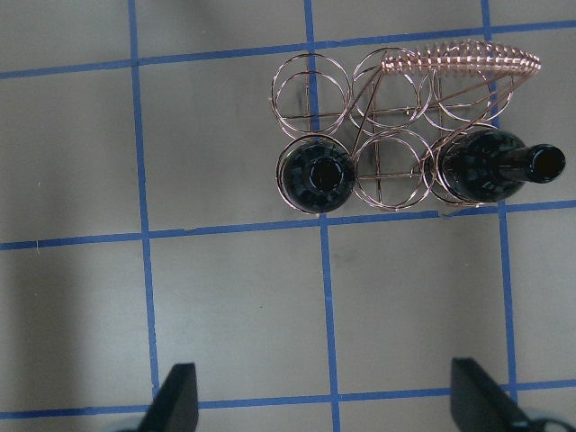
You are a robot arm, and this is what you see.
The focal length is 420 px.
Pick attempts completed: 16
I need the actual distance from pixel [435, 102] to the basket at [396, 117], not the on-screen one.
0.055m.
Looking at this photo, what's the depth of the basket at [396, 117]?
0.557m.
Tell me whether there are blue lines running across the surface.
Yes, blue lines cross the grey surface in a grid pattern.
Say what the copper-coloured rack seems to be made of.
It seems to be made of metal wire.
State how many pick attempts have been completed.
16 pick attempts have been completed.
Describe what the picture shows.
A copper-coloured wire rack with ring-shaped slots and a coiled handle holds two dark bottles on a grey surface marked with a blue grid, with dark gripper tips at the bottom edge.
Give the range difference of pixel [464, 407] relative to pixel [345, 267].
-0.426m.
